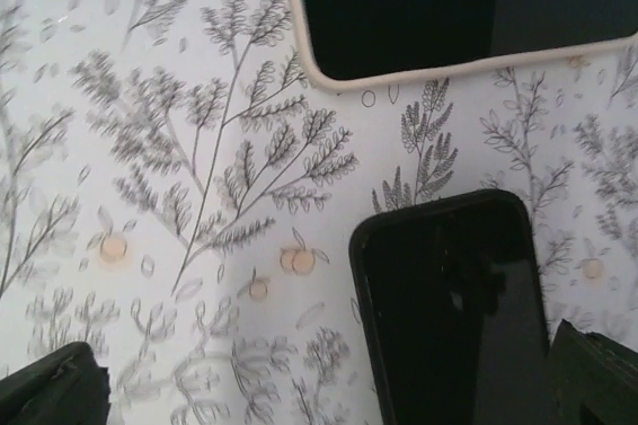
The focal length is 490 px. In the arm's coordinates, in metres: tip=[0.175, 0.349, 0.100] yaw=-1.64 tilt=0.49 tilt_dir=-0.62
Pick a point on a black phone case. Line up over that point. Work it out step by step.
Black phone case: at (446, 205)
Spot straight below the gripper: (275, 274)
Gap right in the image ~ 0.065 m
Gap up in the image ~ 0.025 m
Image right, in the arm's axes = (cos(yaw), sin(yaw)) = (cos(-1.64), sin(-1.64)) = (-0.069, -0.998)
Image up, in the arm's axes = (-sin(yaw), cos(yaw)) = (0.998, -0.069)
Move = gap right * image right + gap up * image up = 0.065 * (-0.069, -0.998) + 0.025 * (0.998, -0.069) = (0.020, -0.067) m
Goal = tip + move = (0.175, 0.349) + (0.020, -0.067) = (0.195, 0.282) m
Distance to move = sqrt(0.020**2 + (-0.067)**2) = 0.070 m
Lined up to begin with (within 0.02 m)? 0.070 >= 0.02, so no
